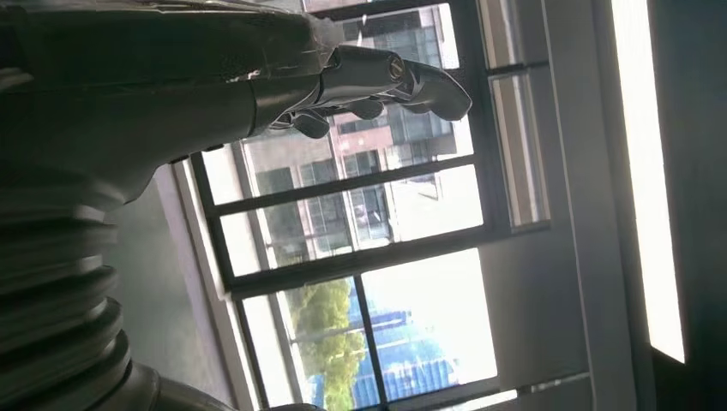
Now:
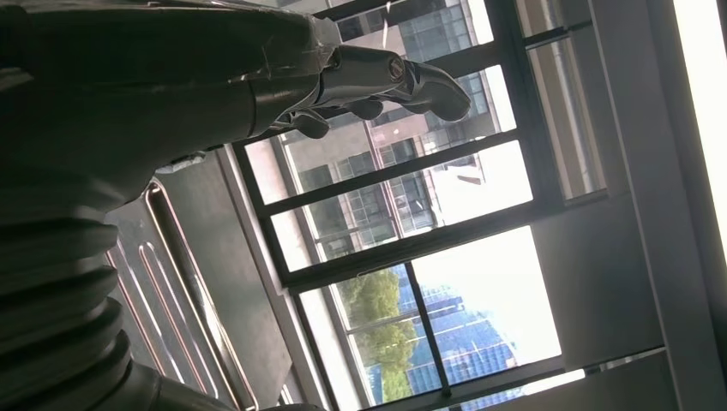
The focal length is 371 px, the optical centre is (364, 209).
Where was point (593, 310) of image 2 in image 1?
[530, 333]
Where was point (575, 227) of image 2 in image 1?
[520, 253]
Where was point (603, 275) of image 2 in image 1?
[542, 300]
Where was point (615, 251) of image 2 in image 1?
[554, 278]
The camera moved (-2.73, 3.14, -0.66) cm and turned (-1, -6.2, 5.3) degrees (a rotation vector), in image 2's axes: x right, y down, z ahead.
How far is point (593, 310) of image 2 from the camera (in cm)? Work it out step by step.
Match in image 1: (530, 333)
Lens distortion: small
With the camera's turn undone = (530, 333) rotated by (1, 6.2, -5.3) degrees = (591, 314)
Disparity in y = 314 - 310 = 4 px, too small to triangulate
Estimated depth ~ 279.4 cm
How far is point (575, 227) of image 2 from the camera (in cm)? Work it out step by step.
Match in image 1: (520, 253)
Lens distortion: small
With the camera's turn undone = (520, 253) rotated by (1, 6.2, -5.3) degrees = (573, 231)
Disparity in y = 231 - 227 = 4 px, too small to triangulate
Estimated depth ~ 275.6 cm
